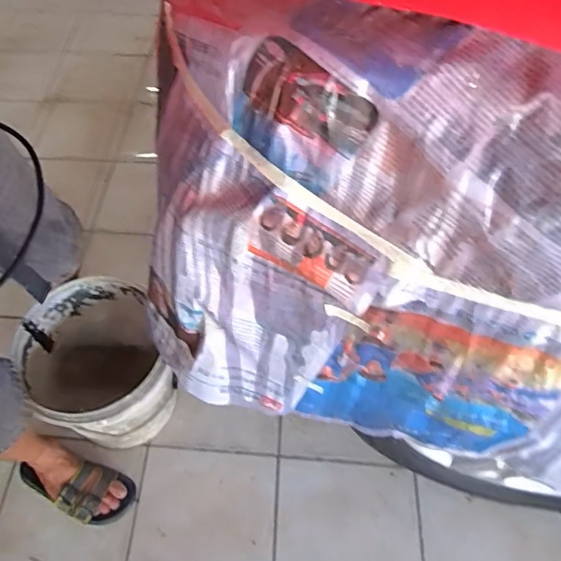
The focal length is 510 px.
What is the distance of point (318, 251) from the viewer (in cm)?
55.4

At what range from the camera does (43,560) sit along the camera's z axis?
3.484 ft

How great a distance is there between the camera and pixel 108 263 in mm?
1369

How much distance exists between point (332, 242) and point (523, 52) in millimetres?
245

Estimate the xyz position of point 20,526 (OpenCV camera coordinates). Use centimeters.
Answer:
(-55.6, 52.2, 109.3)

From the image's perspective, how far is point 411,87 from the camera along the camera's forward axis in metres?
0.432

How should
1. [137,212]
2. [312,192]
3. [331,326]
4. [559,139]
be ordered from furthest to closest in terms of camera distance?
[137,212], [331,326], [312,192], [559,139]

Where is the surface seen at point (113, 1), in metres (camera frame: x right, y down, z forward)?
(-0.733, -1.224, 2.093)

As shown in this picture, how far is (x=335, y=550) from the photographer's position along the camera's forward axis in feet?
3.511

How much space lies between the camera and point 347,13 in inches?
18.05

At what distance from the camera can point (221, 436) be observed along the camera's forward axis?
1194 millimetres

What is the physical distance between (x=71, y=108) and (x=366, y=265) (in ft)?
5.237

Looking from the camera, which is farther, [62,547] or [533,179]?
[62,547]

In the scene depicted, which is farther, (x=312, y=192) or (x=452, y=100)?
(x=312, y=192)

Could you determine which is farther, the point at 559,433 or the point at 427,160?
the point at 559,433

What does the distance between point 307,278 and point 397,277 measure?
0.102 meters

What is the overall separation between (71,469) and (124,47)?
61.14 inches

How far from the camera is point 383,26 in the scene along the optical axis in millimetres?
445

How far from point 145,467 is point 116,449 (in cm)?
7.7

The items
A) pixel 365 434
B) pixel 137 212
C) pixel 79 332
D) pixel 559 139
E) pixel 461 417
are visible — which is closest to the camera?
pixel 559 139

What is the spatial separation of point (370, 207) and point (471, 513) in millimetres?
850

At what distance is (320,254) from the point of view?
1.819 feet

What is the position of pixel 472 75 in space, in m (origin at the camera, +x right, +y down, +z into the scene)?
(0.160, -0.173, 0.426)
